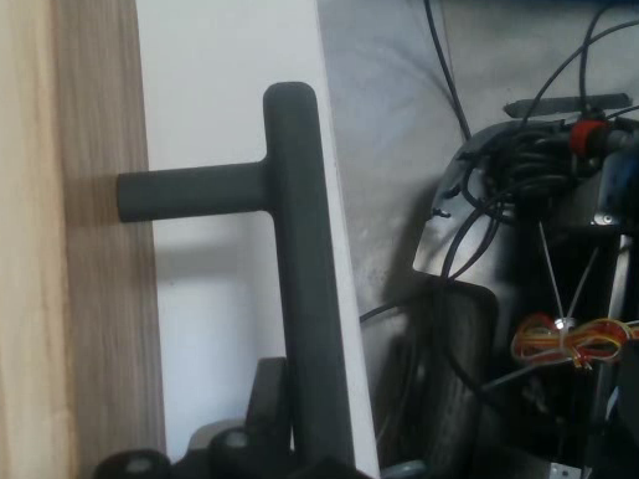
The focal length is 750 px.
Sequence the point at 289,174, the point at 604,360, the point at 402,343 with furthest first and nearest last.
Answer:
the point at 402,343
the point at 604,360
the point at 289,174

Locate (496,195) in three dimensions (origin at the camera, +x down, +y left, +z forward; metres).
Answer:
(-0.038, -0.153, 0.651)

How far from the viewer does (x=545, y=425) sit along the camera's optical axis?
0.612 meters

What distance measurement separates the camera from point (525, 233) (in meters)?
0.670

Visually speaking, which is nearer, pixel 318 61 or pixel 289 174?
pixel 289 174

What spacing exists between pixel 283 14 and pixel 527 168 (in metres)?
0.423

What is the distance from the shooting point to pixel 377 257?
80.6 centimetres

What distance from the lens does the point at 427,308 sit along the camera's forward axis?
2.227 feet

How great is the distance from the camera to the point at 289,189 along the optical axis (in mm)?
175

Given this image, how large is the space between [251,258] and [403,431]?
0.452 metres

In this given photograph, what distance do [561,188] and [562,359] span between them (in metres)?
0.162

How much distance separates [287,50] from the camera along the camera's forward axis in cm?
28.1

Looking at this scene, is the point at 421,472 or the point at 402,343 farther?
the point at 402,343

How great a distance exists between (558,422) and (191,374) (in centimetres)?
42.9

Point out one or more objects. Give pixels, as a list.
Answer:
- handle bar (298, 259)

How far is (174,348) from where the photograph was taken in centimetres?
25.9

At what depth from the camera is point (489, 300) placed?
662 mm

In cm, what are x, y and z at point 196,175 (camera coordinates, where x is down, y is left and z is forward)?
(-1.6, 3.0, 18.4)
